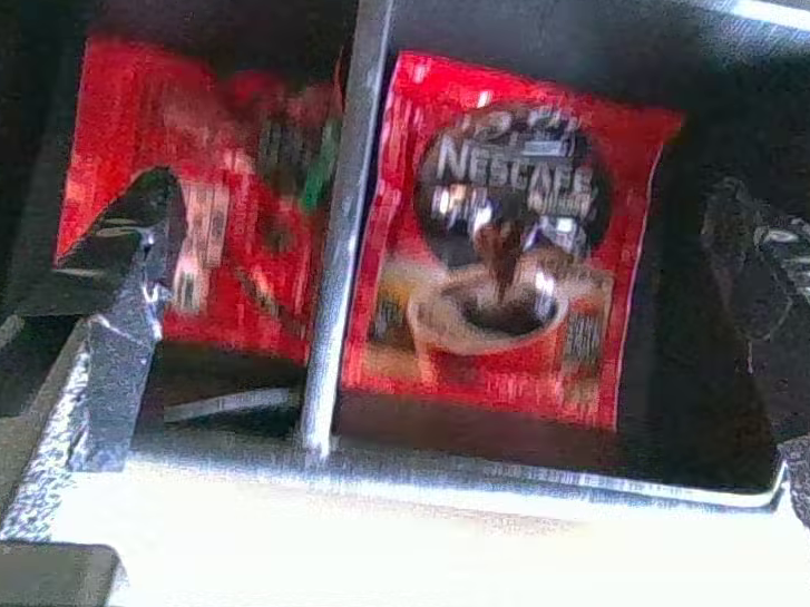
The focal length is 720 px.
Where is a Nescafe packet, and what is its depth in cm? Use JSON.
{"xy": [241, 133], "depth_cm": 15.7}
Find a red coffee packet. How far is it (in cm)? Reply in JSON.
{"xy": [498, 257], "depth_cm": 15.6}
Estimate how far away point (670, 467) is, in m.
0.13
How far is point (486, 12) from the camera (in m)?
0.12
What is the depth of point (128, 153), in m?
0.16
